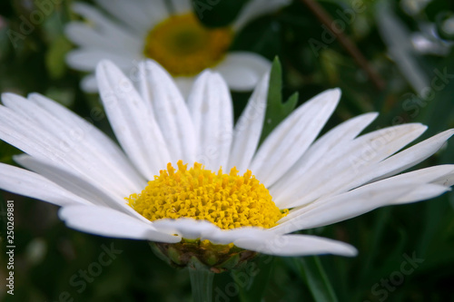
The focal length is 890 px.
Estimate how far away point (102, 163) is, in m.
0.105
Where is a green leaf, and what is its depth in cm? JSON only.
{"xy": [276, 101], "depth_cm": 10.9}
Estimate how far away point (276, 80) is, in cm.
10.8
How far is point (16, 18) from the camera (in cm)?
14.1
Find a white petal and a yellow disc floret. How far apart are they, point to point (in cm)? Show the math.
White petal: pixel (348, 165), depth ≈ 10.0 cm
Yellow disc floret: pixel (208, 197), depth ≈ 9.9 cm
Gap across the image ≈ 1.6 cm
Depth gap = 10.0 − 9.9 = 0.1 cm
Distance = √(gap across the image² + depth gap²) = √(1.6² + 0.1²) = 1.6 cm
